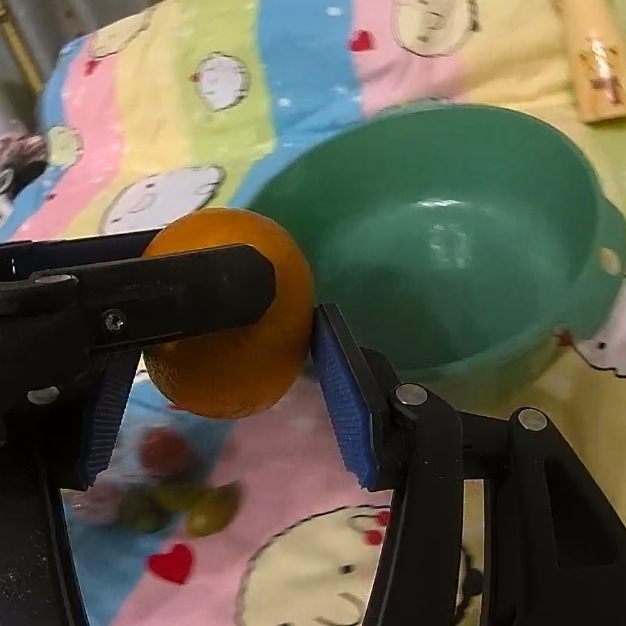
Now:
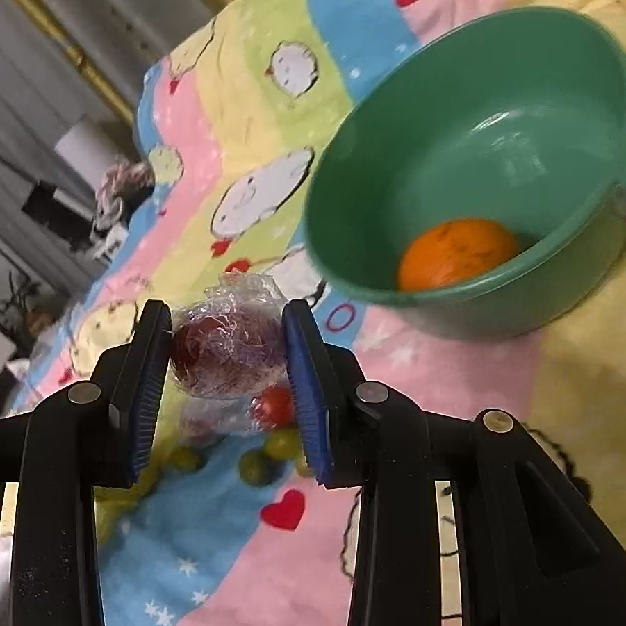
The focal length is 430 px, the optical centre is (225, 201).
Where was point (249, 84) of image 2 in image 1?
[170, 84]
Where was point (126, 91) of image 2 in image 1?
[39, 57]
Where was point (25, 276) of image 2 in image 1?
out of view
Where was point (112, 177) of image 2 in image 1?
[6, 144]
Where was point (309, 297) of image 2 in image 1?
hidden
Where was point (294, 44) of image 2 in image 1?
[230, 57]
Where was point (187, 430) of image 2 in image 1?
hidden
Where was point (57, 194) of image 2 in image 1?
out of view
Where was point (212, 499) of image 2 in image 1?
[92, 537]
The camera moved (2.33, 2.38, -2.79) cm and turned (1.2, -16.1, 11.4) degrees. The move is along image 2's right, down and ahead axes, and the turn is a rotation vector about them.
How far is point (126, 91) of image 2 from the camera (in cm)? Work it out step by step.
Match in image 1: (39, 57)
Lens distortion: too large to triangulate
Estimated depth ≈ 118.8 cm
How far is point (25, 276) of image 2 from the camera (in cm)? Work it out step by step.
Match in image 1: out of view, so can't triangulate
Estimated depth ≈ 246.0 cm
